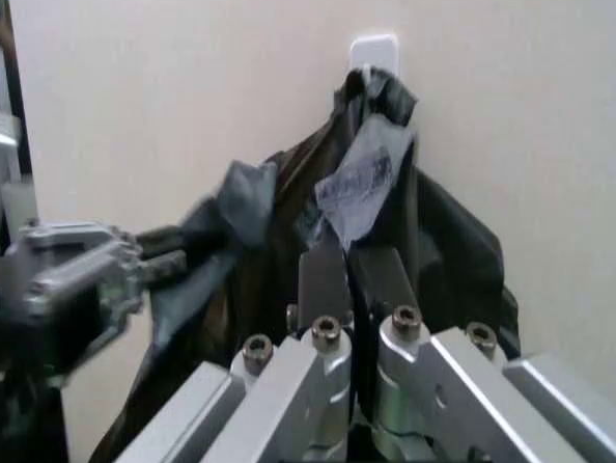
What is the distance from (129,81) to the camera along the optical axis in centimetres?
48.5

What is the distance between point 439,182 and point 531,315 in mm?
135

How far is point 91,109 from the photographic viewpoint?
1.705ft

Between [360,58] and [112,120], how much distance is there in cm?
38.3

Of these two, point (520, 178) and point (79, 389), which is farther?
point (79, 389)

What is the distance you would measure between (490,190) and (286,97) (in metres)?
0.233

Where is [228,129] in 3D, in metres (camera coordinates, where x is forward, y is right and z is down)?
(0.436, -0.103, -0.099)

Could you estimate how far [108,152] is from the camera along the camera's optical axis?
0.520 m

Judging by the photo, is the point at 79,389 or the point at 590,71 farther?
the point at 79,389

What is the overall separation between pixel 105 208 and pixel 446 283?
0.513 m

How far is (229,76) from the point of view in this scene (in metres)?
0.424

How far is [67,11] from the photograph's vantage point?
1.668 feet

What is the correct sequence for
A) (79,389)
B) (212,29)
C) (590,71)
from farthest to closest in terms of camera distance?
(79,389)
(212,29)
(590,71)

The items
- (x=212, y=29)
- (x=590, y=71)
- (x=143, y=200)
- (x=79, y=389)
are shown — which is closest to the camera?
(x=590, y=71)

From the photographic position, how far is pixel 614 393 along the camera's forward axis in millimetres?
319

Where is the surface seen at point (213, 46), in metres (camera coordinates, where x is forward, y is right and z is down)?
(0.426, -0.120, -0.175)

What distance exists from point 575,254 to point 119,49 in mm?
588

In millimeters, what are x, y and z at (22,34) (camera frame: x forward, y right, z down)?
(552, -472, -243)

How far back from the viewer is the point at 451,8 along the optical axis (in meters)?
0.324

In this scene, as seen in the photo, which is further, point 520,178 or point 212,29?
point 212,29

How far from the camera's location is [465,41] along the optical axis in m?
0.324

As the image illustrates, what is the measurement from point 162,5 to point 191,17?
0.049 m

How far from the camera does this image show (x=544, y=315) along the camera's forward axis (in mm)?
332
